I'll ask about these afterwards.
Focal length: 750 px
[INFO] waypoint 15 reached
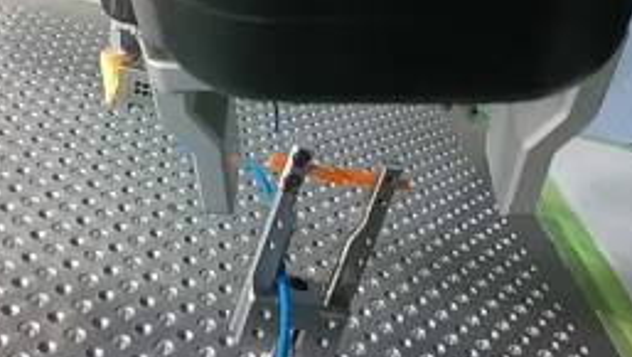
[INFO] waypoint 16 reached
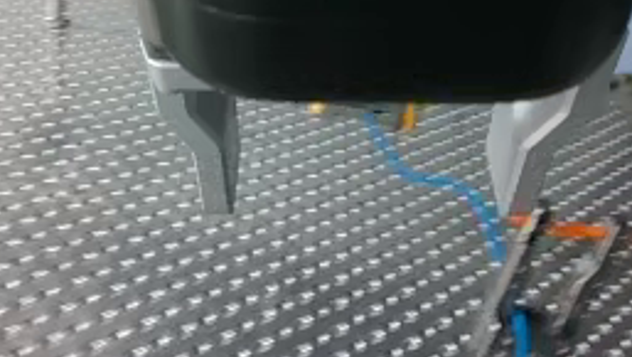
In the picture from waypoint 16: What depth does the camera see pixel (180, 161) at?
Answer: Looks like 0.502 m.
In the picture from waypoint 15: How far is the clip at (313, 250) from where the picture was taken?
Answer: The depth is 0.463 m.
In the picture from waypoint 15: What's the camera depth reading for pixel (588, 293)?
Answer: 0.520 m, roughly.
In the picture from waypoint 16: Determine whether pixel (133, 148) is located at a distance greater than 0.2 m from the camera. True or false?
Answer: true
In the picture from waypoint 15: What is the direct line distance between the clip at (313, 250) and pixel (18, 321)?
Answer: Close to 0.182 m.
